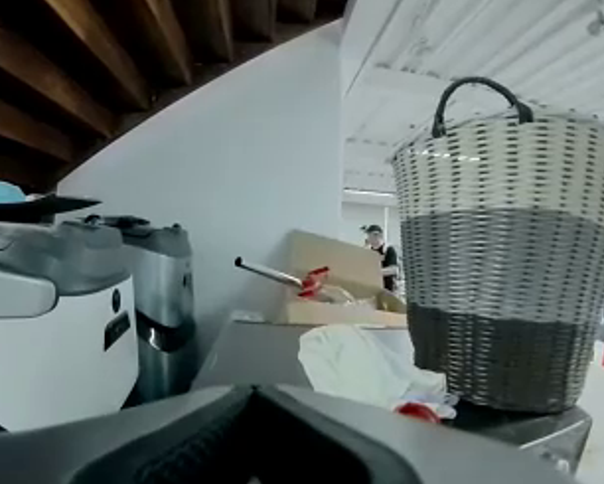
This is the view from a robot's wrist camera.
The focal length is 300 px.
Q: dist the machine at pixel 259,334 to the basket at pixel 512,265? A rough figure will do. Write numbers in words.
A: Five hundred twenty millimetres
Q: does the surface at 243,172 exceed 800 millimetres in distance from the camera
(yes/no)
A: Yes
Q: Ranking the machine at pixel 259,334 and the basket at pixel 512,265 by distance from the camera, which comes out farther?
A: The machine
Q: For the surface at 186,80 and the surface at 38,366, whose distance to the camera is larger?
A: The surface at 186,80
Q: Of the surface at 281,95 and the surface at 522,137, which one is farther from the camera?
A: The surface at 281,95
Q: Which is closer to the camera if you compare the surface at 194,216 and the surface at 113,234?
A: The surface at 113,234
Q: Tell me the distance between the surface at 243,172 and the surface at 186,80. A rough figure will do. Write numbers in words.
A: Six hundred thirty millimetres
